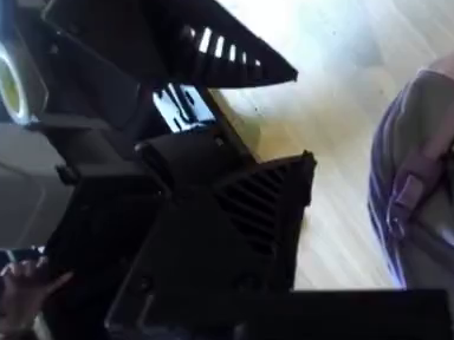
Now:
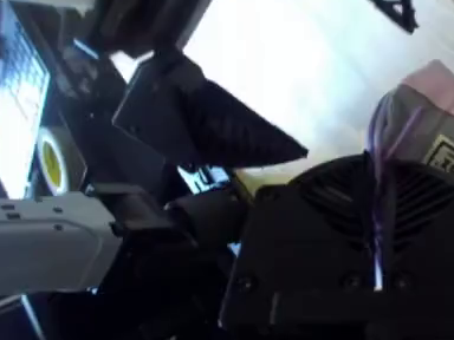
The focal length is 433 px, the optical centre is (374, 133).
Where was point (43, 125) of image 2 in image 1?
out of view
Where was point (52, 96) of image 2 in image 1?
[4, 3]
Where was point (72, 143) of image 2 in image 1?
[31, 63]
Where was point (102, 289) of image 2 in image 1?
[51, 247]
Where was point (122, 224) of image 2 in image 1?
[73, 169]
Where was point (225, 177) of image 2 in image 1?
[209, 116]
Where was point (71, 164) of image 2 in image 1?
[30, 88]
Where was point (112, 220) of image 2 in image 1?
[61, 163]
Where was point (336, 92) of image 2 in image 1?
[354, 19]
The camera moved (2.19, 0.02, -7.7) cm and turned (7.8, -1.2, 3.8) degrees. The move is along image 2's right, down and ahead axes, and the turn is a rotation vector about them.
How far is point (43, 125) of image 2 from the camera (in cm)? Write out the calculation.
Same point in image 1: out of view, so can't triangulate
Depth by eye ≈ 63.5 cm
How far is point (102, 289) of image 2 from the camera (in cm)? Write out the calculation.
Same point in image 1: (51, 247)
Lens distortion: small
Without the rotation = (51, 247) rotated by (-7.8, 1.2, -3.8) degrees = (60, 333)
Disparity in y = 333 − 289 = 44 px
Pixels from centre = 333 − 133 = 200 px
Depth = (focal length × move down − pixels from centre × move ahead) ÷ disparity = (433 × 0.02 − 200 × (-7.7)) ÷ 44 = (8.66 − (-1540)) ÷ 44 = 1548.66 ÷ 44 = 35.2 cm
